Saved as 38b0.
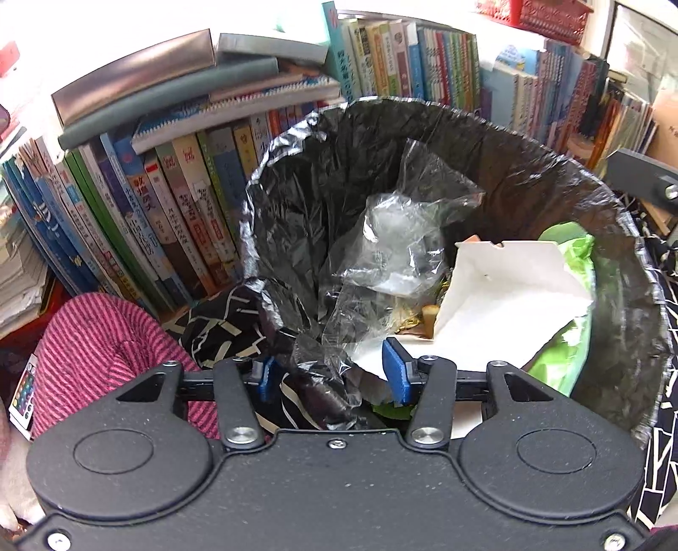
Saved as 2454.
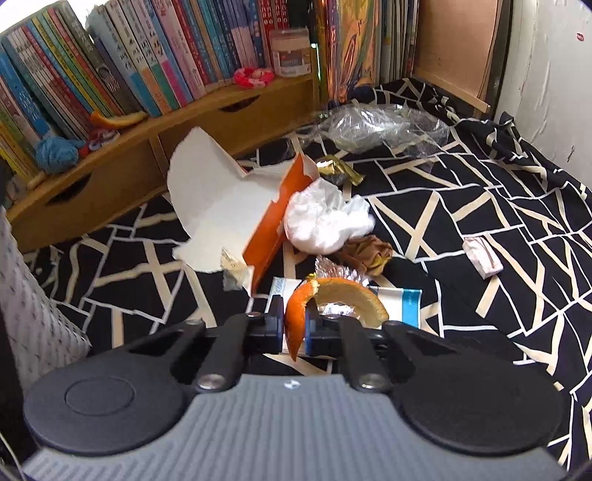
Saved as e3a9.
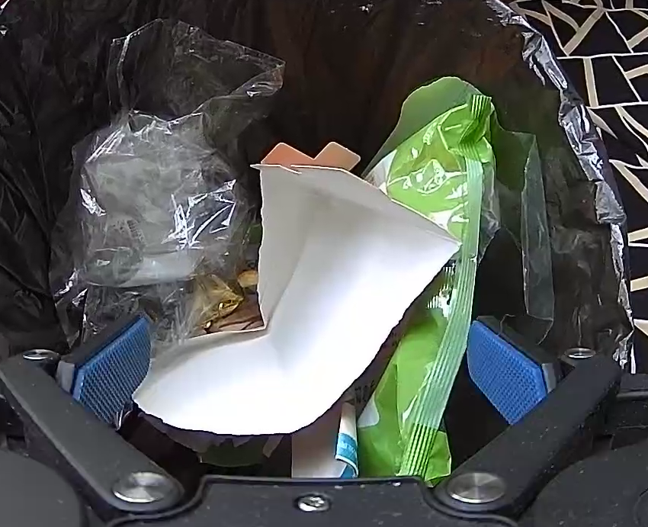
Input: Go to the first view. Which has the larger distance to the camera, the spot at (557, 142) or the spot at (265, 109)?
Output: the spot at (557, 142)
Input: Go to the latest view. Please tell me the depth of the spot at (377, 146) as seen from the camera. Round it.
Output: 12in
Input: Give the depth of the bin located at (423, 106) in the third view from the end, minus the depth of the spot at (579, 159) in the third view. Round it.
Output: 2in
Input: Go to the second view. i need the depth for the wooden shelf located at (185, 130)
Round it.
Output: 12in
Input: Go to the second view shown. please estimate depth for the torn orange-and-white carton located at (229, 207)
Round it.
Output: 11in
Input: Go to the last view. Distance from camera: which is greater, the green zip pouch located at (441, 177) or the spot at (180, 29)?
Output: the spot at (180, 29)
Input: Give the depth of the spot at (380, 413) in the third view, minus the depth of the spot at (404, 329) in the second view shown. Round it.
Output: 5in
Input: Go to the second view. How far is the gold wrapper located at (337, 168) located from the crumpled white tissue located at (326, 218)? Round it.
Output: 4in
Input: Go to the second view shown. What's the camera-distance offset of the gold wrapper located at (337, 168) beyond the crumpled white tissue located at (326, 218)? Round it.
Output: 3in
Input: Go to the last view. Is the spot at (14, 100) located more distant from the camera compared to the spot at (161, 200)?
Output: nope
